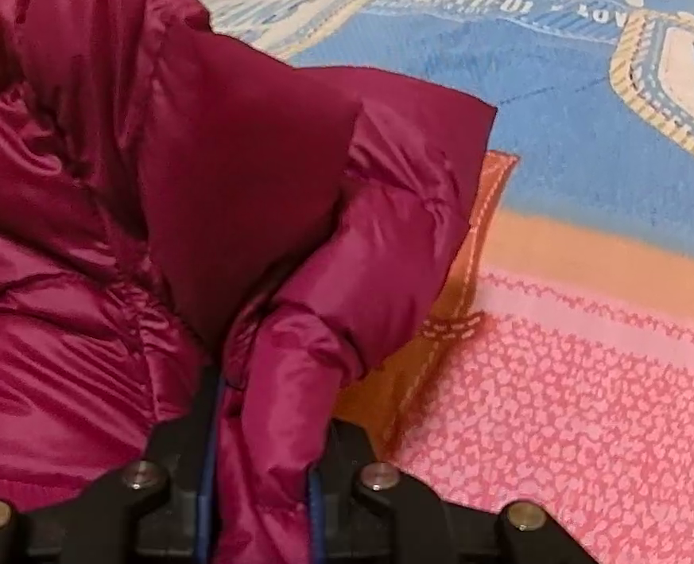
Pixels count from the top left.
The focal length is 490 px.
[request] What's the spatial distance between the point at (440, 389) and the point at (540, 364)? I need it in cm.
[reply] 4.3cm
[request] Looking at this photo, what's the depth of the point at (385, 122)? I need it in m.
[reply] 0.140m
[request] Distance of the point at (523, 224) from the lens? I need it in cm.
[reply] 23.5cm
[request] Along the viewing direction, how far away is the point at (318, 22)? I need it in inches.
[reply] 17.7in
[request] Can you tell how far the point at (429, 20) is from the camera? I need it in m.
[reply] 0.417m
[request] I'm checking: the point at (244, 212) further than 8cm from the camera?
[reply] yes
